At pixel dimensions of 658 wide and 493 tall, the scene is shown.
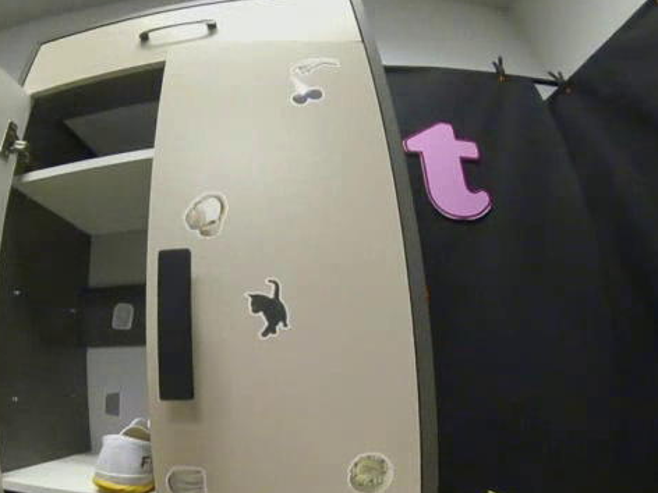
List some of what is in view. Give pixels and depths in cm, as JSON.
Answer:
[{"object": "lone sticker-dotted shoe cabinet", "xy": [275, 354], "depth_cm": 39.8}]

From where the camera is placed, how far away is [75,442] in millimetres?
581

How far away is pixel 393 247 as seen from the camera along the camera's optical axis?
43.9cm

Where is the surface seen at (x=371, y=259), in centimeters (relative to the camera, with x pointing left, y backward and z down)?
(-4.2, -43.4, 1.4)

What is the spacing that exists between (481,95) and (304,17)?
71.2 cm

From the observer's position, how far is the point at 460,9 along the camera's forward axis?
6.842 ft

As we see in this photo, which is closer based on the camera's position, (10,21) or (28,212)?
(28,212)

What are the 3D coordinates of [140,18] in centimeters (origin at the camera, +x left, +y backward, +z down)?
(28.6, -59.2, -43.6)

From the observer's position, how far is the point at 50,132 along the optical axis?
60.3 centimetres

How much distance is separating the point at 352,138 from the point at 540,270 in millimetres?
632

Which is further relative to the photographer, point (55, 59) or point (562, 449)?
point (562, 449)

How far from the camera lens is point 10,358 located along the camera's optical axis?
464 millimetres

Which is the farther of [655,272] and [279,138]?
[655,272]

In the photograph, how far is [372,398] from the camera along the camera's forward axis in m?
0.389

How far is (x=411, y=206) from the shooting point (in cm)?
45.9

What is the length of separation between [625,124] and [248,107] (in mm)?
909

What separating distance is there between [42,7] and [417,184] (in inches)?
96.79

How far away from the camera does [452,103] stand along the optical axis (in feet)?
3.608
